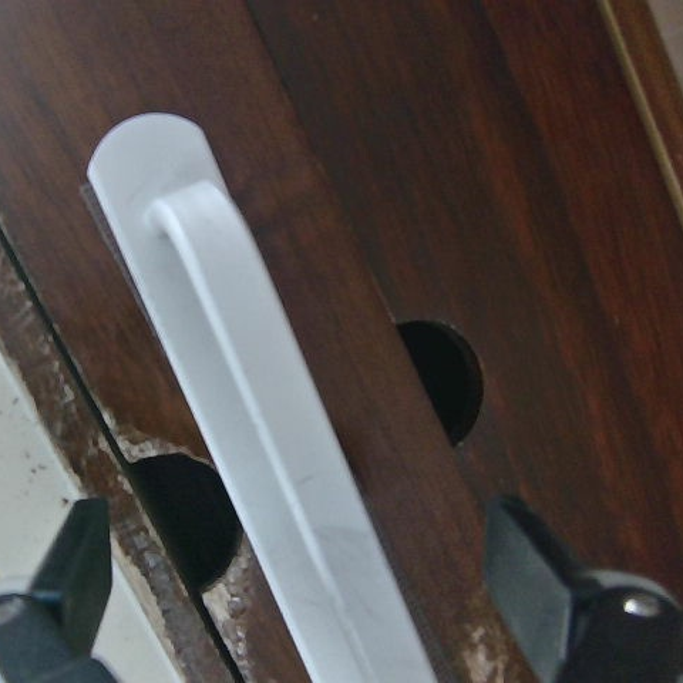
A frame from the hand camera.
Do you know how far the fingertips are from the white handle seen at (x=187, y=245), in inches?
About 2.6 inches.
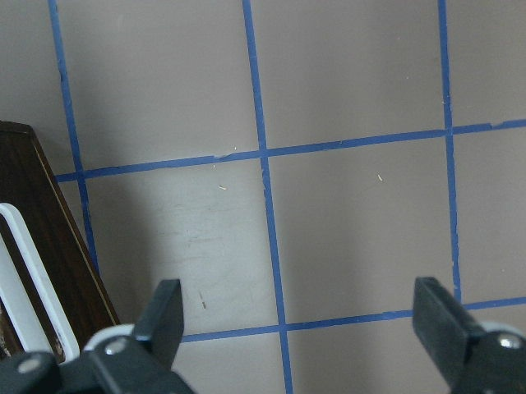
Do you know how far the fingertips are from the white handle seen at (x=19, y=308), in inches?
About 11.5 inches.
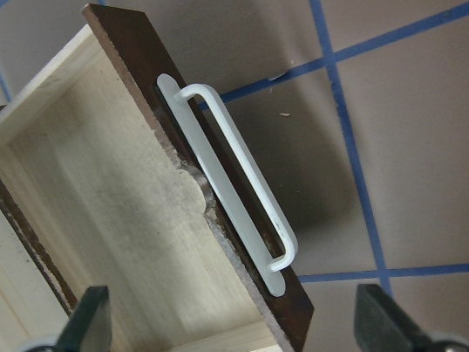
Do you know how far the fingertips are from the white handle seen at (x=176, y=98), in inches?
About 8.1 inches.
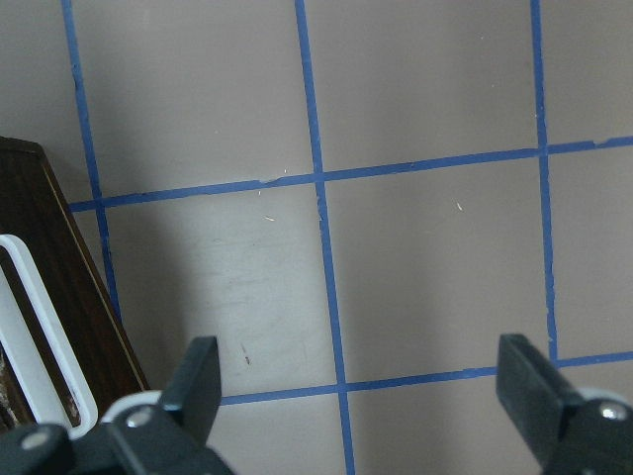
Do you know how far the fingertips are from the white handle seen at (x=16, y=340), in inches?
About 11.5 inches.
